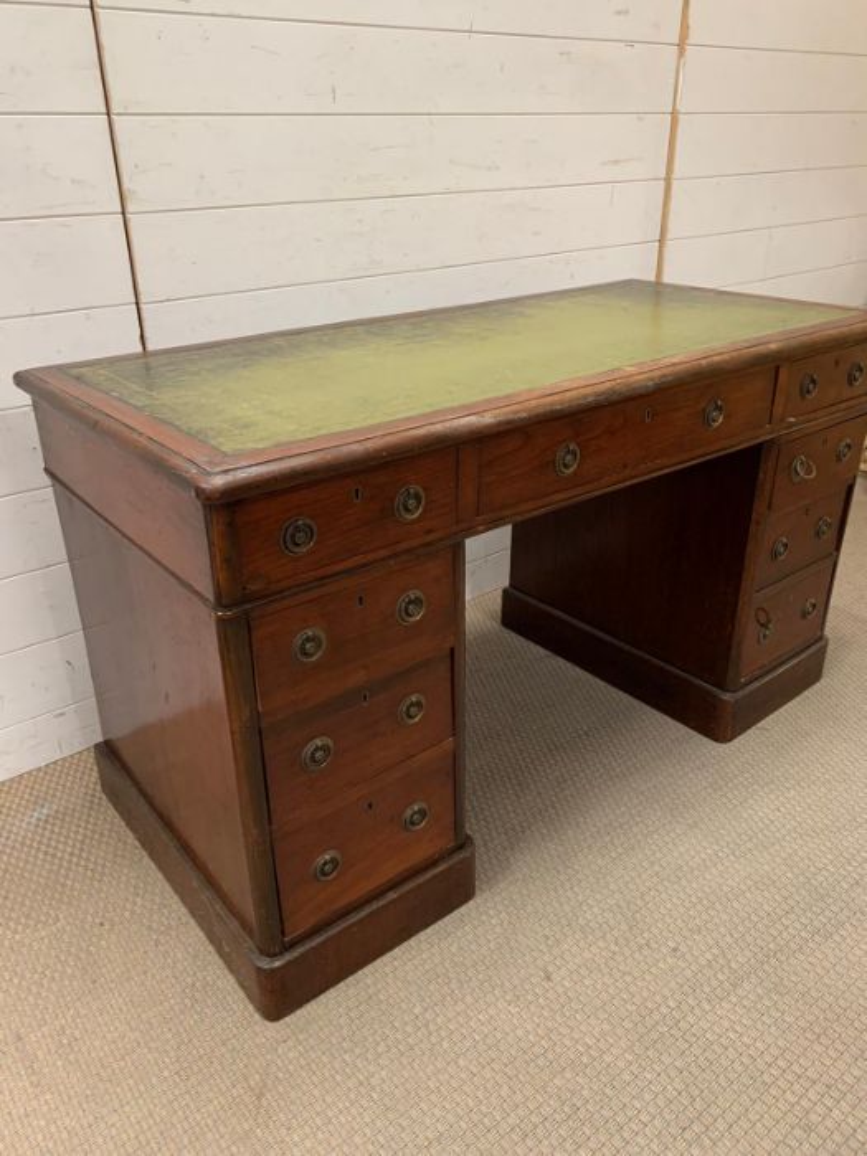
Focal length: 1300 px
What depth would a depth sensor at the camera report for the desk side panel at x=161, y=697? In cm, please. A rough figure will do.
approx. 206 cm
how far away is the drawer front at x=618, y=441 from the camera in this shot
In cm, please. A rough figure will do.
approx. 208 cm
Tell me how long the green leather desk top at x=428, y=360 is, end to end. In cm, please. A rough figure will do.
approx. 129 cm
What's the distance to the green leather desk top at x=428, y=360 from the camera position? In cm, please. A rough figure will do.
approx. 215 cm
